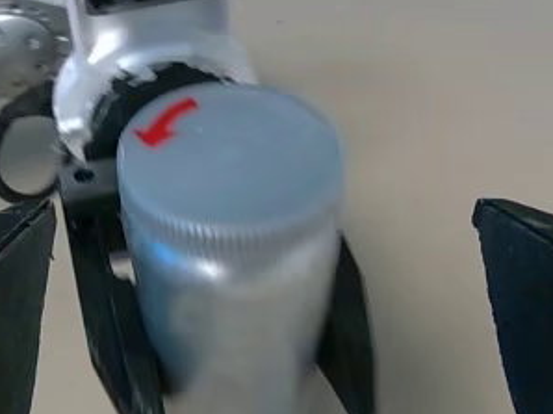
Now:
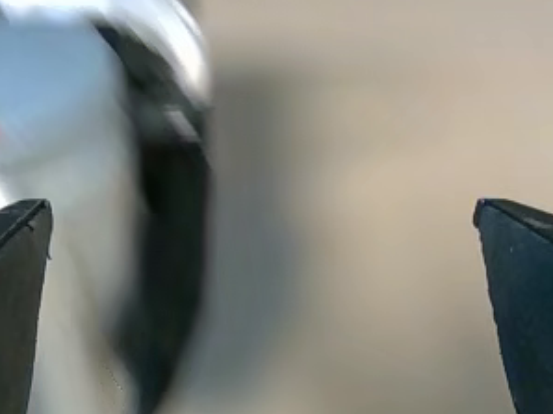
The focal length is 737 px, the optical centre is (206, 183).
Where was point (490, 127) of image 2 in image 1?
[418, 150]
